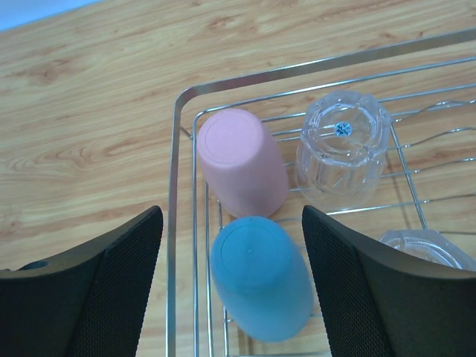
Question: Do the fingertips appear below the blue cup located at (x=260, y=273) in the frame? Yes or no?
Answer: No

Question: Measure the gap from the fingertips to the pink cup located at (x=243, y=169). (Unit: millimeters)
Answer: 67 millimeters

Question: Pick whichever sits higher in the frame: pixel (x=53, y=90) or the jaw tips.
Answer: Pixel (x=53, y=90)

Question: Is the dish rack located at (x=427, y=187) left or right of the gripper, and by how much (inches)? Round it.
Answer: Right by 8 inches

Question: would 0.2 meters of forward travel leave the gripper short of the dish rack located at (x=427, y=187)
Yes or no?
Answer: No

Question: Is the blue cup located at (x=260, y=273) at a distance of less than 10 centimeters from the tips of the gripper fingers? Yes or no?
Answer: Yes

